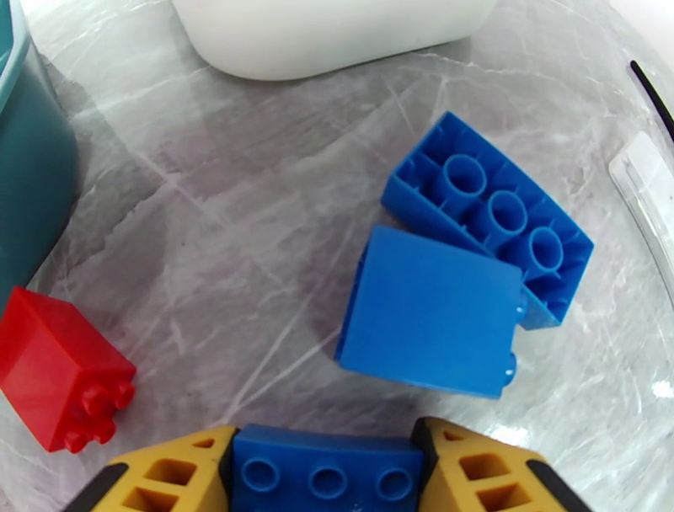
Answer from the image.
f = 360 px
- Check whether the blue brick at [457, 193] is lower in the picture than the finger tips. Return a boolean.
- false
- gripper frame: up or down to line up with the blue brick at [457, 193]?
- up
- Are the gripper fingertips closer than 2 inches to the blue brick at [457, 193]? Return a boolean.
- false
